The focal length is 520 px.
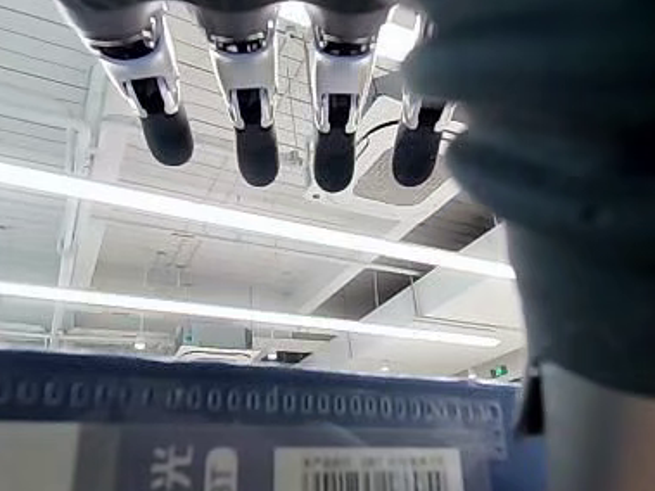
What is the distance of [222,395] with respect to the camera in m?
0.080

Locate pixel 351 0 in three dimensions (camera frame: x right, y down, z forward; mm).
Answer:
(3, -30, 66)

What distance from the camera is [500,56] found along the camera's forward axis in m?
0.046

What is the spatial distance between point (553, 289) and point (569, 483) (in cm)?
2.5

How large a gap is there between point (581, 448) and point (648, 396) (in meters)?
0.011

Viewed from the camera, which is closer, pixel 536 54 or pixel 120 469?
pixel 536 54

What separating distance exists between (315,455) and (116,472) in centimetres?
3.2

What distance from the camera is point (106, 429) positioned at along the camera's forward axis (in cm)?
6.9

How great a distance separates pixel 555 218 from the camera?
5.0 cm

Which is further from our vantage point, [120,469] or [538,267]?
[120,469]

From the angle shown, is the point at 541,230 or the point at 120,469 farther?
the point at 120,469

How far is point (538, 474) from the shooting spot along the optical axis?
0.095 metres

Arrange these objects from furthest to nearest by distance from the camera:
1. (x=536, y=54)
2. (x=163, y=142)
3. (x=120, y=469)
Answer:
(x=163, y=142)
(x=120, y=469)
(x=536, y=54)

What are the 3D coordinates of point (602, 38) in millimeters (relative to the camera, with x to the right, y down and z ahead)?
(21, -16, 41)

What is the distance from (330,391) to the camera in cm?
8.8

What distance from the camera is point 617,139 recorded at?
0.044 m

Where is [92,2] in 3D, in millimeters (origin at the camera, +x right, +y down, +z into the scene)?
(-28, -29, 64)

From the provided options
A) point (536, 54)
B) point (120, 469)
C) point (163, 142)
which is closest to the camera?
point (536, 54)

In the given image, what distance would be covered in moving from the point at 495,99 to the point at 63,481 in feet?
0.298

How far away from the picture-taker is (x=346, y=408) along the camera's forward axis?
8.9 cm

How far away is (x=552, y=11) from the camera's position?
0.042m

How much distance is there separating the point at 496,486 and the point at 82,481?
68 mm
